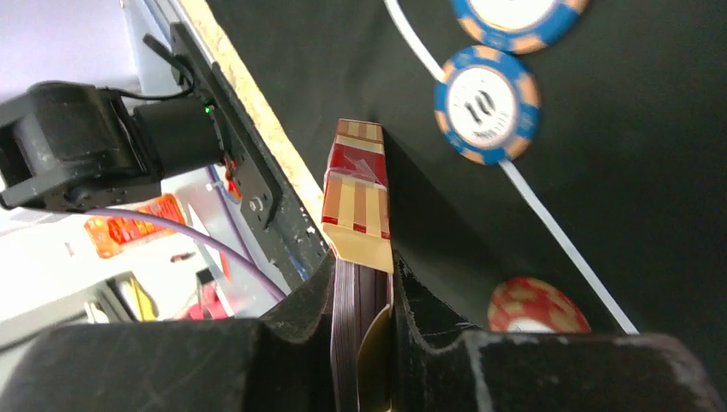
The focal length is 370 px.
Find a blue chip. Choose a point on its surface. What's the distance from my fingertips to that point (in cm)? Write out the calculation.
Where the fingertips would meet: at (365, 277), depth ≈ 14.8 cm
Blue chip: at (485, 92), depth ≈ 12.5 cm
Ahead = object depth − fingertip depth = 12.5 − 14.8 = -2.3 cm
Right of the fingertips ≈ 4.1 cm
Down from the fingertips ≈ -6.6 cm
Total distance = √(ahead² + right² + down²) = √((-2.3)² + 4.1² + (-6.6)²) = 8.1 cm
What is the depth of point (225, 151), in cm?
32.8
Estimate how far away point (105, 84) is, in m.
0.565
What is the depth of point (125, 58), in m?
0.558
